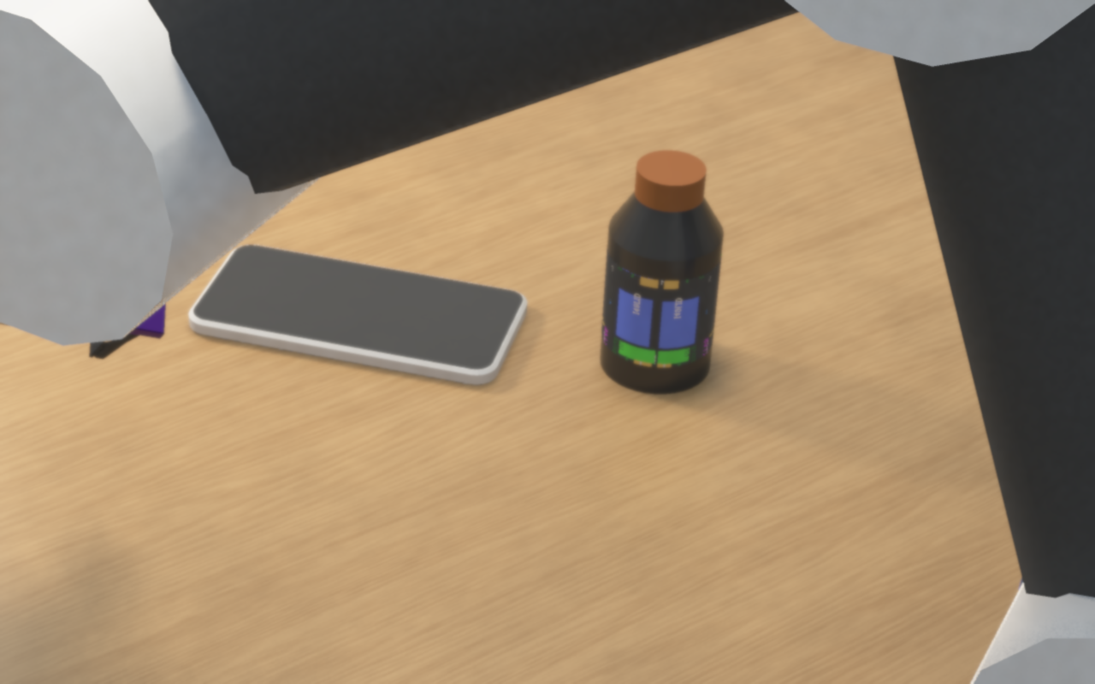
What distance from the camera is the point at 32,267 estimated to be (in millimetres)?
617

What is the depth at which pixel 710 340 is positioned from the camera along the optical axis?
95.9 cm

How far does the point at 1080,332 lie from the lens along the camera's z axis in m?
0.54

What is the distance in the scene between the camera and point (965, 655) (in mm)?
828

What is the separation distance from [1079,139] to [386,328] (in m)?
0.51

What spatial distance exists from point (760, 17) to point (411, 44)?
0.09 meters

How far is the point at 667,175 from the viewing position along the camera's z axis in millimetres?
915

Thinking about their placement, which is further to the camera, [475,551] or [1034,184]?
[475,551]

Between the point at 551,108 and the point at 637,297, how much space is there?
0.26 m

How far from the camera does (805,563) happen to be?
34.17 inches

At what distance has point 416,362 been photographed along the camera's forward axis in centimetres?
95.8

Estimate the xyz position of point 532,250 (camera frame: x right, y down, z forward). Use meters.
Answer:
(-0.007, -0.045, 1.052)

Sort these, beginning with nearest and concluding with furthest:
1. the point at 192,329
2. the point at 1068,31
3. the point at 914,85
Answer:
the point at 1068,31 → the point at 914,85 → the point at 192,329

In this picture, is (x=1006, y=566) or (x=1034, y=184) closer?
(x=1034, y=184)

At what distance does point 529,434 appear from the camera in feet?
3.05

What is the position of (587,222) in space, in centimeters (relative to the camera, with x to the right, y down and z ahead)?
(2.0, -5.9, 107.5)

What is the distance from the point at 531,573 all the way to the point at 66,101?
34.3 centimetres
